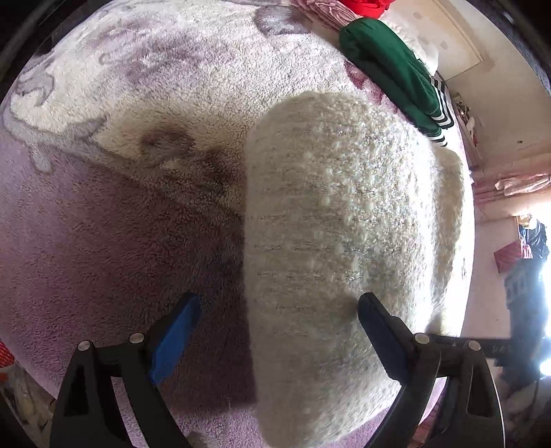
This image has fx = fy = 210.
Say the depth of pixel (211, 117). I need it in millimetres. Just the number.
168

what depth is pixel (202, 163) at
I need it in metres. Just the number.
0.161

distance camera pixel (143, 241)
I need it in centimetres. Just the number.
13.5

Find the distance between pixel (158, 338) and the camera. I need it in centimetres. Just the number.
6.9

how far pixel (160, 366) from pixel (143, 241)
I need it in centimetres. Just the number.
10.2

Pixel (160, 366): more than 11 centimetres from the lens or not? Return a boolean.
False

